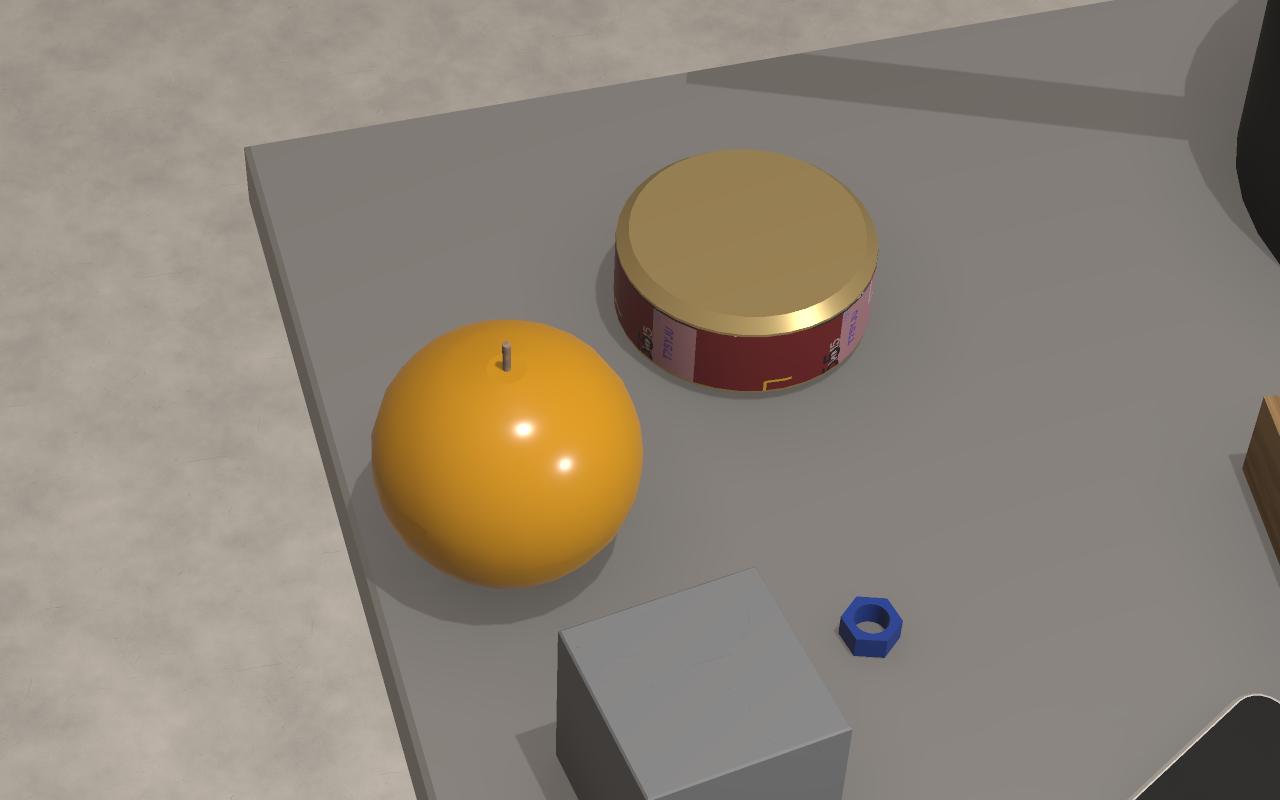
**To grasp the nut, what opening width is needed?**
Around 0.7 in

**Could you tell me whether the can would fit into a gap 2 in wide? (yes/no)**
No

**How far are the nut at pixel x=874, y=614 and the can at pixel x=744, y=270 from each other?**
Around 4.8 in

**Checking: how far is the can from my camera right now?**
Around 34.4 in

